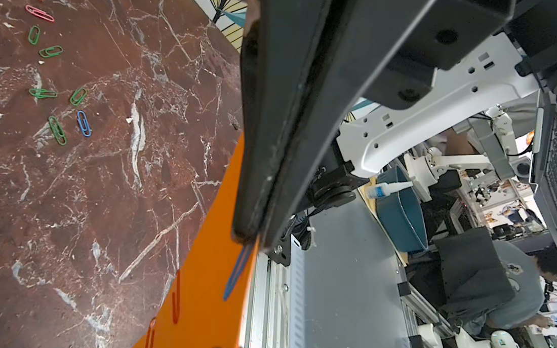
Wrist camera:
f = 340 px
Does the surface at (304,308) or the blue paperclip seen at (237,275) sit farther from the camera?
surface at (304,308)
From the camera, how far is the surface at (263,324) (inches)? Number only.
16.6
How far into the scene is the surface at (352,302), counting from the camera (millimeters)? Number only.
640
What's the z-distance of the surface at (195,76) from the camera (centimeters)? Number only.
51.7
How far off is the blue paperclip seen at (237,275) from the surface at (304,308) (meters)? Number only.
0.446
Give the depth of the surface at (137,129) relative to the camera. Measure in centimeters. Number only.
37.3
